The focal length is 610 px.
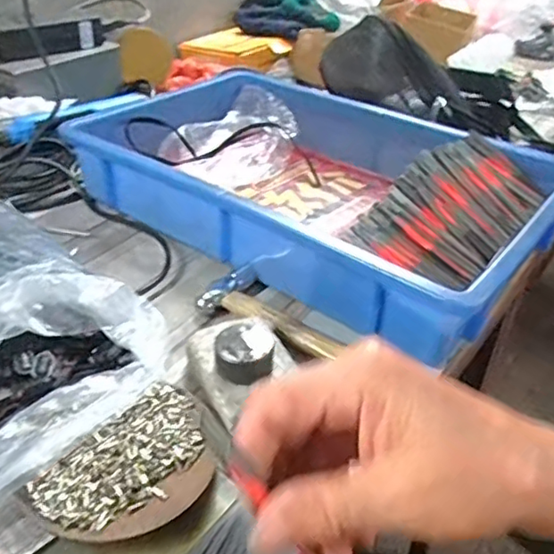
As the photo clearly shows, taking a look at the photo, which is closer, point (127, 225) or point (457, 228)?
point (457, 228)

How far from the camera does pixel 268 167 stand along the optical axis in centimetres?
70.3

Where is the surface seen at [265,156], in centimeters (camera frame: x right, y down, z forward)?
(-1.4, -14.1, 71.0)

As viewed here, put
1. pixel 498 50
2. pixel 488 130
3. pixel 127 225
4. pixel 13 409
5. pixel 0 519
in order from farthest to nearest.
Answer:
pixel 498 50 > pixel 488 130 > pixel 127 225 > pixel 13 409 > pixel 0 519

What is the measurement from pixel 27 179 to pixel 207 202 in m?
0.23

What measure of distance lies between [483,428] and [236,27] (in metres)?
0.96

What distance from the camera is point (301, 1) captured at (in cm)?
101.8

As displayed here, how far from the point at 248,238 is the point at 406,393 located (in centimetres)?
31.1

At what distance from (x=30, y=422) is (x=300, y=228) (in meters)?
0.23

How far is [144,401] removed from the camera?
379 millimetres

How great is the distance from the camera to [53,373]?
410 mm

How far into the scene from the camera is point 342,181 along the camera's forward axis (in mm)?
699

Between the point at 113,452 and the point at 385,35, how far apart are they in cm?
67.6

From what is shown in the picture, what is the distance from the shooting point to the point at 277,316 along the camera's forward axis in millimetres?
469

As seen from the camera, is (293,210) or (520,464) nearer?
(520,464)

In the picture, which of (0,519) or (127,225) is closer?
(0,519)

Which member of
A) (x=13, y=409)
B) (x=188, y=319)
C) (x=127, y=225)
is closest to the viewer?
(x=13, y=409)

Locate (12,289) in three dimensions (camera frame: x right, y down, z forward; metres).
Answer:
(-0.168, 0.008, 0.379)

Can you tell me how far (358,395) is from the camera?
207 mm

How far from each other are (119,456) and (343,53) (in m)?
0.67

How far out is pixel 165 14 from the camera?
3.070ft

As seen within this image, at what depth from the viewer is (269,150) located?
0.71 meters

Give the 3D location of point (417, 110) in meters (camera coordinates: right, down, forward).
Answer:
(0.178, -0.211, 0.779)
